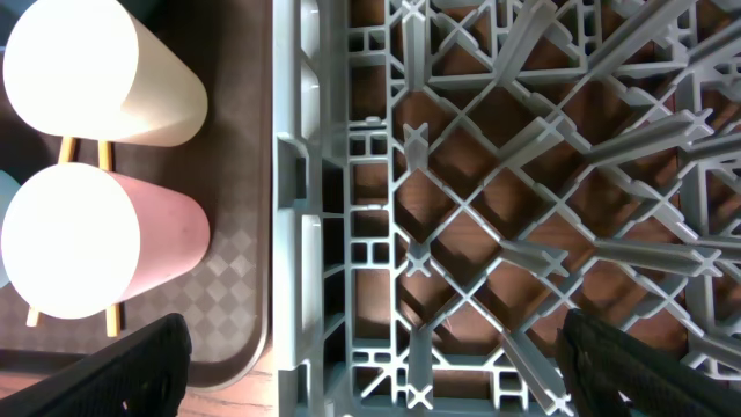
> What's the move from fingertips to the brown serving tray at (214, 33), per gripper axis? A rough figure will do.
Should be 110 mm left, 73 mm up and 222 mm forward.
